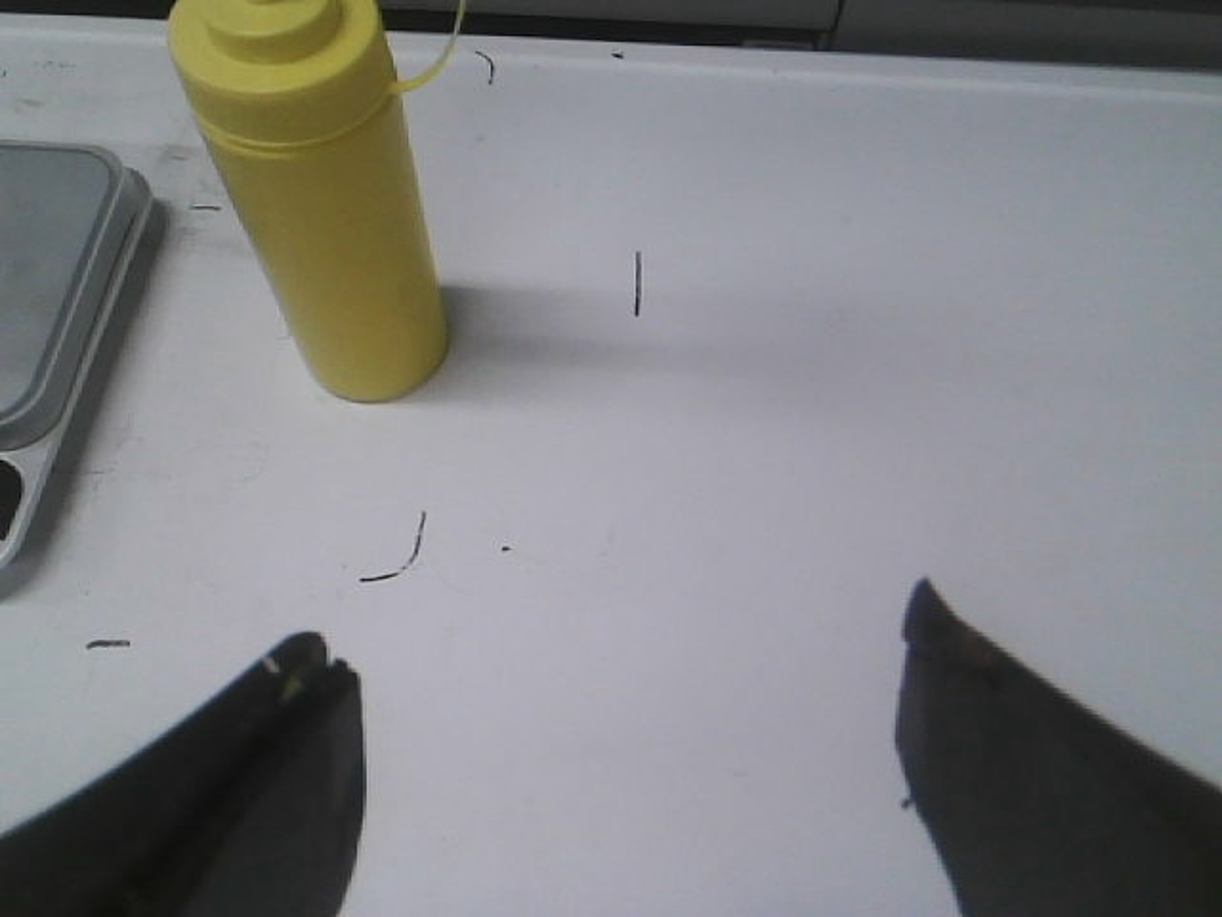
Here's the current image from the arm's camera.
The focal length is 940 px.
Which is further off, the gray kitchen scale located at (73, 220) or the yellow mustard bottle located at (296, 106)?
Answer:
gray kitchen scale
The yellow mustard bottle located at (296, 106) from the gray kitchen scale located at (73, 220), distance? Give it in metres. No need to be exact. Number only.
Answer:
0.19
